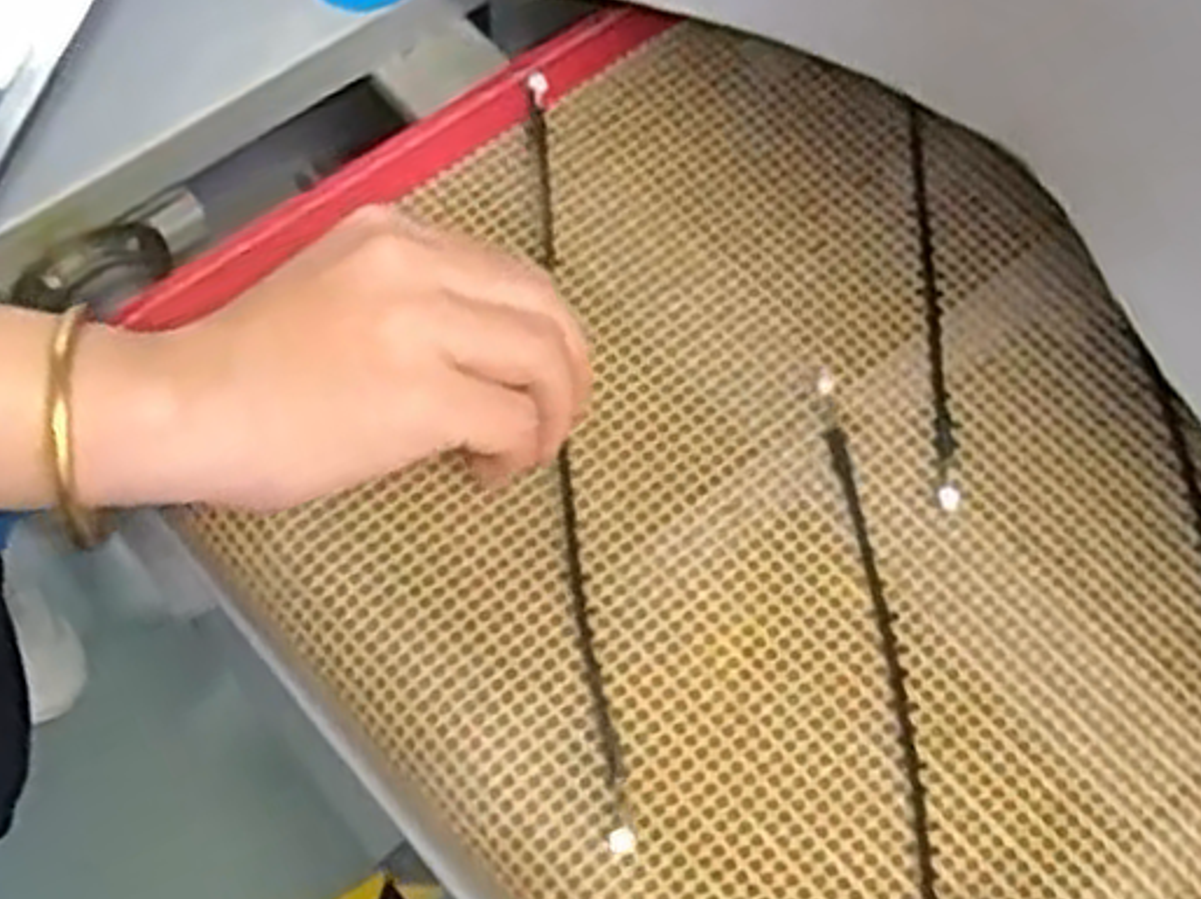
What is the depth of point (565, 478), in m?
0.514
